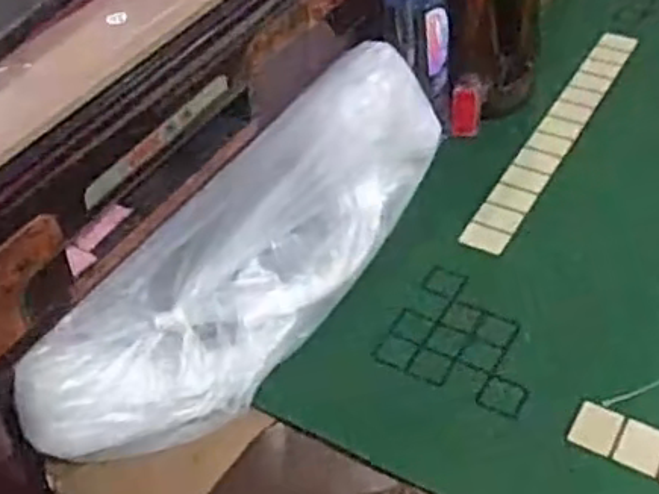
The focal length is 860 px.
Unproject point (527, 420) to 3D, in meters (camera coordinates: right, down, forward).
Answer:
(0.138, 0.121, 0.605)

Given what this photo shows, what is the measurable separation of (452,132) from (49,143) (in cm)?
45.5

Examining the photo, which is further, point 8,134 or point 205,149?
point 205,149

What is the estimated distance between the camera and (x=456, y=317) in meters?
0.676

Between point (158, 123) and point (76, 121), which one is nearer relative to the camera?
point (76, 121)

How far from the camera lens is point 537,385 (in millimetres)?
629

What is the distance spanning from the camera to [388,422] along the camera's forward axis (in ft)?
1.991

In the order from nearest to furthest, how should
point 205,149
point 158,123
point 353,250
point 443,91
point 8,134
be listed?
point 8,134 → point 158,123 → point 205,149 → point 353,250 → point 443,91

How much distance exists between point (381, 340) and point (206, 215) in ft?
0.535

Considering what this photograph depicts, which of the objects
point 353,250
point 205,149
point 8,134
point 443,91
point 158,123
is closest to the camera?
point 8,134

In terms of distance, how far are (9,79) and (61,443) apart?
241mm

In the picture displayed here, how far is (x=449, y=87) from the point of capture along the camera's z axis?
2.707 ft

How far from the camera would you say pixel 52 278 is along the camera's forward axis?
51.0 centimetres

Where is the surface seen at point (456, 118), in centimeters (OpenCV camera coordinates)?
(12.3, -12.4, 84.0)

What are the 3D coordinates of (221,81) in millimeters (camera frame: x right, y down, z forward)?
(-75, -116, 602)

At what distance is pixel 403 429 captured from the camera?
60.3 cm

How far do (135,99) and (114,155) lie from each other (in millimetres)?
37

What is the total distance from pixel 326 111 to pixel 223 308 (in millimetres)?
182

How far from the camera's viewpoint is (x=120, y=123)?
1.720 feet

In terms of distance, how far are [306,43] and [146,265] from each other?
8.83 inches

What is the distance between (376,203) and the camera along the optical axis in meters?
0.708

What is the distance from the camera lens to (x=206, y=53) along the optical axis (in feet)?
1.910

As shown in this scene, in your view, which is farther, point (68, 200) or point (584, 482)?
point (584, 482)
